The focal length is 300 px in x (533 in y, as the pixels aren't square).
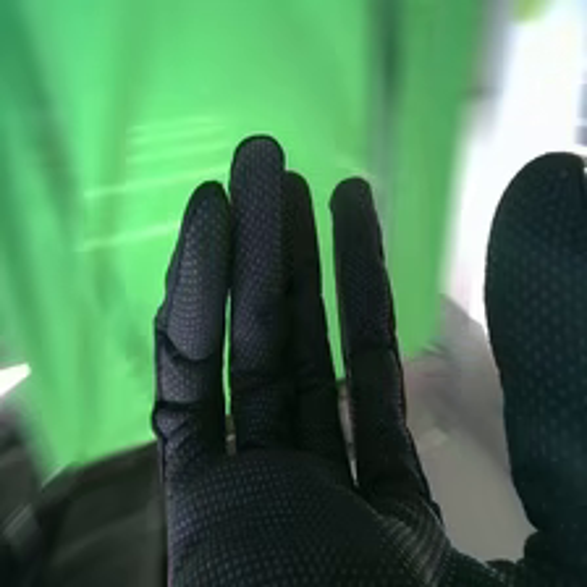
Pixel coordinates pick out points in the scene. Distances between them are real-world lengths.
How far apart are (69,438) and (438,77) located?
1698mm

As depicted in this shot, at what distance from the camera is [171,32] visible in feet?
2.94

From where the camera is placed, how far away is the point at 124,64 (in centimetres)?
90.7

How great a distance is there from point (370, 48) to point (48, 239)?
1.22 m

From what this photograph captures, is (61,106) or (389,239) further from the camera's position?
(389,239)

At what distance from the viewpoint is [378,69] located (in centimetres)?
115.8

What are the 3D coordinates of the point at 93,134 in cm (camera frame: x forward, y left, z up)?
(94.2, 65.3, 28.2)

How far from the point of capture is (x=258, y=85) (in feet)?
3.29

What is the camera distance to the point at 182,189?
1.00m

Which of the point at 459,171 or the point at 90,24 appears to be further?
the point at 459,171

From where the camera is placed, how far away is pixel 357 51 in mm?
1121

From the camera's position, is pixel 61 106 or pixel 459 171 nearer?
pixel 61 106

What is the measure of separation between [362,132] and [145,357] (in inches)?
38.20

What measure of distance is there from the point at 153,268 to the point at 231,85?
451 millimetres

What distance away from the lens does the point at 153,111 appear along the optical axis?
937mm

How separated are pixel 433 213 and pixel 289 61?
30.54 inches

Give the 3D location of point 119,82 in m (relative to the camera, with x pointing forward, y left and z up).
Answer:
(0.916, 0.552, 0.366)

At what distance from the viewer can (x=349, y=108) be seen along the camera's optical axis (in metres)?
1.16

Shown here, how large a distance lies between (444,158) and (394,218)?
0.26m

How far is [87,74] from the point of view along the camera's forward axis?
90.8 cm

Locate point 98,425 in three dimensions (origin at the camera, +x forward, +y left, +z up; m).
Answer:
(1.147, 0.774, -0.296)
